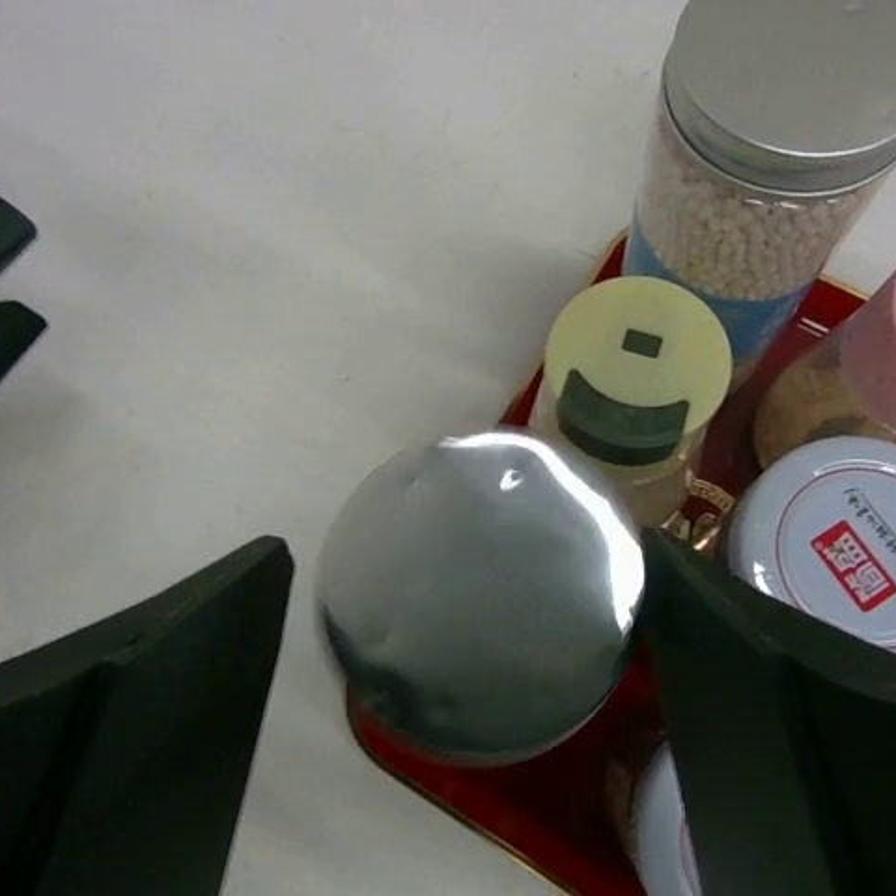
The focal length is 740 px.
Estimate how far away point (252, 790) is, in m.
0.261
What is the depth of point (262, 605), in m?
0.132
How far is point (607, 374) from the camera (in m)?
0.183
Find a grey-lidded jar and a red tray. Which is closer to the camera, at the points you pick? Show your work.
Grey-lidded jar: pixel (792, 103), depth ≈ 15.4 cm
Red tray: pixel (540, 807), depth ≈ 25.3 cm
Compare the depths: 15.4 < 25.3
Closer to the camera: grey-lidded jar
